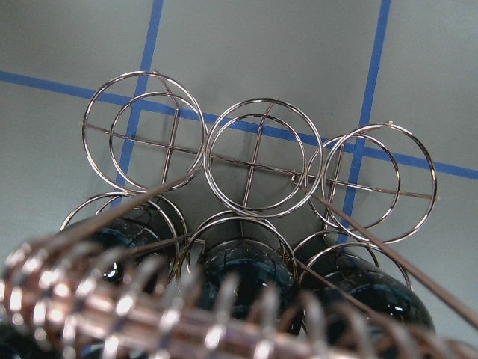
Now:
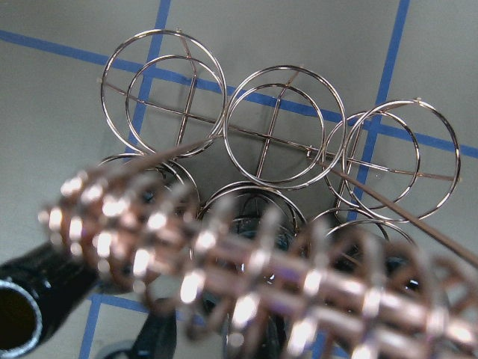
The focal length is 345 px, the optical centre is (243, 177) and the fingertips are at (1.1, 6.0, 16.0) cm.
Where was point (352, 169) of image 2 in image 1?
[337, 191]
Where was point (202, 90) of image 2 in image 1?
[187, 121]
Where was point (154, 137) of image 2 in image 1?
[141, 171]
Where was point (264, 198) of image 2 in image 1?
[250, 223]
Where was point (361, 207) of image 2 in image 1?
[345, 231]
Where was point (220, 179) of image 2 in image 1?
[208, 206]
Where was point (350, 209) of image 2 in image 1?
[337, 232]
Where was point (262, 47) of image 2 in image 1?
[243, 77]
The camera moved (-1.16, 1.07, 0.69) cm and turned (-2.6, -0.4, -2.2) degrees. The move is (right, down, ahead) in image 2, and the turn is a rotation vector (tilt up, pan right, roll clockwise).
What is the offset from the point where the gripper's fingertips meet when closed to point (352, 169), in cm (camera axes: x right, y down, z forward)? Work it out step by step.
Match in image 1: (337, 191)
Lens distortion: small
Corrected for the turn = (337, 191) rotated by (2.6, 0.4, 2.2) degrees = (339, 179)
Parallax in x = 339 - 352 = -13 px
Pixels from centre = 339 - 243 = 96 px
Depth = (focal length * move right - pixels from centre * move ahead) / parallax = (345 * (-1.16) - 96 * 0.69) / (-13) = (-400.2 - 66.24) / (-13) = -466.44 / (-13) = 35.9 cm
Right of the camera = (x - centre x) * depth / focal length = (352 - 243) * 35.9 / 345 = 11.3 cm
Down from the camera = (y - centre y) * depth / focal length = (169 - 177) * 35.9 / 345 = -0.8 cm
From the fingertips = (right, down, depth) - fingertips = (11.3, -0.8, 35.9) - (1.1, 6.0, 16.0) = (10.2, -6.8, 19.9) cm
Between the fingers? no
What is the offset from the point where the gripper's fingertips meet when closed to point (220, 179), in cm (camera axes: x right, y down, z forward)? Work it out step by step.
Match in image 1: (208, 206)
Lens distortion: small, but the point shifts too little to triangulate reliably
Depth ~ 34.8 cm
Right of the camera = (x - centre x) * depth / focal length = (220 - 243) * 34.8 / 345 = -2.3 cm
Down from the camera = (y - centre y) * depth / focal length = (179 - 177) * 34.8 / 345 = 0.2 cm
From the fingertips = (right, down, depth) - fingertips = (-2.3, 0.2, 34.8) - (1.1, 6.0, 16.0) = (-3.4, -5.8, 18.8) cm
Between the fingers? no
